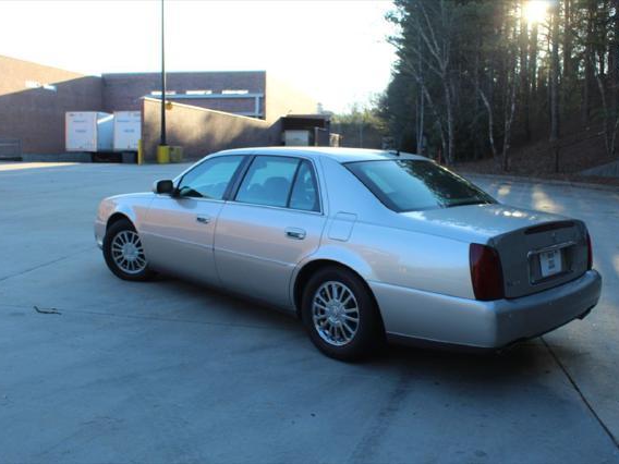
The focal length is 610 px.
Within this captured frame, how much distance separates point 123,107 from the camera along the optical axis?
58888 mm

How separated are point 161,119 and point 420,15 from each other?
14.5 m

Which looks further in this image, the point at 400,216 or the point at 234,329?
the point at 234,329

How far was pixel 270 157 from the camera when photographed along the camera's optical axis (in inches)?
205

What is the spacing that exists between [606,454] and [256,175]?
131 inches

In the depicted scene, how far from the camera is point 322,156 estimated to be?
190 inches

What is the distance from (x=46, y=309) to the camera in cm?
554

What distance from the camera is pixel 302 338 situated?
495 cm

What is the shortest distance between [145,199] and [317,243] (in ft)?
8.14

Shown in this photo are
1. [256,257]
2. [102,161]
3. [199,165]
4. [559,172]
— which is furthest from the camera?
[102,161]

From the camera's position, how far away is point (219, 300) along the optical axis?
5952 mm

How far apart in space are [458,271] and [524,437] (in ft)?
3.27

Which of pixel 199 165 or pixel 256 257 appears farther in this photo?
pixel 199 165

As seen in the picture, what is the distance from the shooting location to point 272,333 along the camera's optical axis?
198 inches

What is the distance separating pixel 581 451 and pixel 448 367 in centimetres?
128

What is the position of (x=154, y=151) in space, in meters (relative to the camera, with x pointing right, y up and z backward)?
(-8.65, 4.46, -34.17)

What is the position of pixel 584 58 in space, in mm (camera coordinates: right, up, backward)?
(11463, 7240, -25272)

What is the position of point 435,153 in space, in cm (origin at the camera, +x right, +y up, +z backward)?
(846, 531, -4093)

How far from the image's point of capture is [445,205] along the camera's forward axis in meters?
4.57

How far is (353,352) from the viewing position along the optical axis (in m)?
4.29

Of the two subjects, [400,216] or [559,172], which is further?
[559,172]

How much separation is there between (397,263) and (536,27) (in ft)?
84.5

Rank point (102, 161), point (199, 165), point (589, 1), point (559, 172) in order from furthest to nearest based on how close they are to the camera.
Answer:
point (102, 161) → point (559, 172) → point (589, 1) → point (199, 165)
